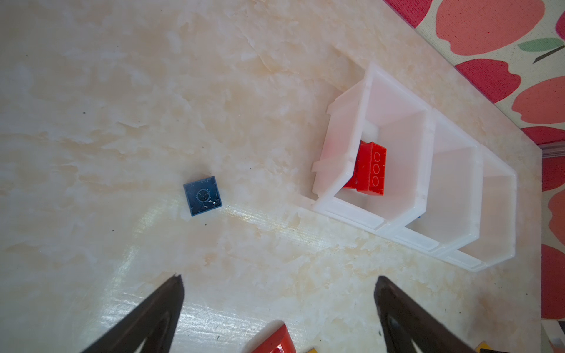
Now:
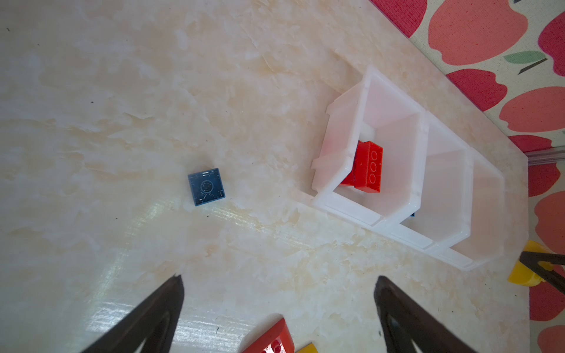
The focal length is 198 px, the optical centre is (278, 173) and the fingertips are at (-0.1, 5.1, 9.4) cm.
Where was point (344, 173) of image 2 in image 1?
[345, 179]
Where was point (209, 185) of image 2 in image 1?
[205, 194]
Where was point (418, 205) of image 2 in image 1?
[424, 209]
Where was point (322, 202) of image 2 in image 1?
[323, 207]
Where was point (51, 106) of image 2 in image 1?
[43, 119]
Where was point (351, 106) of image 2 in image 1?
[352, 107]
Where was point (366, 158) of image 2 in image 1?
[369, 160]
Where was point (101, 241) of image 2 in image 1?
[98, 254]
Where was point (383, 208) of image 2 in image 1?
[387, 212]
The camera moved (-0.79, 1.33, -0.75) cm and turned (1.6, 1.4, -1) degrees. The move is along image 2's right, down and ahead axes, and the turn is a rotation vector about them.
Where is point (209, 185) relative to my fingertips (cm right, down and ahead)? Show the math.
In image 1: (205, 194)
Lens distortion: small
Without the rotation = (205, 194) rotated by (-1.6, -1.4, 1) degrees = (199, 198)
Parallax in y = 198 - 185 = 13 px
Pixels from centre = 198 - 173 = 25 px
Depth = (focal length * move down - pixels from centre * move ahead) / parallax = (198 * 1.33 - 25 * (-0.75)) / 13 = (263.34 - (-18.75)) / 13 = 282.09 / 13 = 21.7 cm
Right of the camera = (x - centre x) * depth / focal length = (209 - 278) * 21.7 / 198 = -7.6 cm
Down from the camera = (y - centre y) * depth / focal length = (185 - 173) * 21.7 / 198 = 1.3 cm
Offset = (right, down, depth) - fingertips = (-7.6, 1.3, 21.7) - (-0.1, 5.1, 9.4) = (-7.5, -3.8, 12.3) cm
Between the fingers? no
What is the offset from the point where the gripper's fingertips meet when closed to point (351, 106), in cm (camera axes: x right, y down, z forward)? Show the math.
In image 1: (352, 107)
Lens distortion: small
Without the rotation = (352, 107) rotated by (-1.6, -1.4, 1) degrees = (347, 115)
Parallax in y = 115 - 106 = 9 px, too small to triangulate
Estimated depth ~ 26.2 cm
Right of the camera ~ 9.7 cm
Down from the camera ~ -8.2 cm
Offset = (right, down, depth) - fingertips = (9.7, -8.2, 26.2) - (-0.1, 5.1, 9.4) = (9.8, -13.3, 16.8) cm
Between the fingers? no
